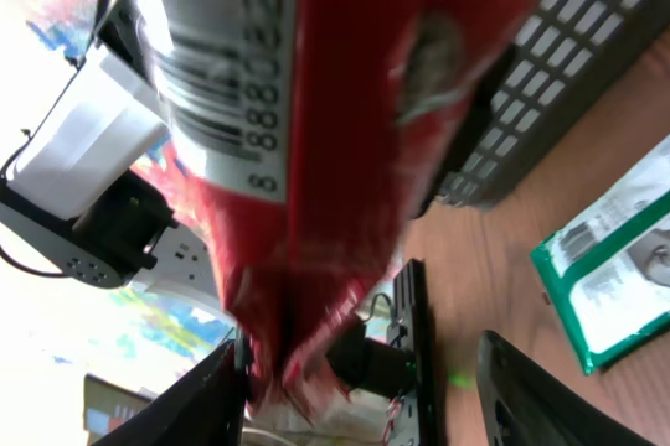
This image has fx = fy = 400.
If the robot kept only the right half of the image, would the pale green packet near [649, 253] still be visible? yes
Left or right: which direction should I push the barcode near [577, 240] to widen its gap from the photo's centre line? right
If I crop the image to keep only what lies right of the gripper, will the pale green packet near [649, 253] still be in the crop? yes
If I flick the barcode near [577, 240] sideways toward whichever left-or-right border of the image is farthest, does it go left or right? left
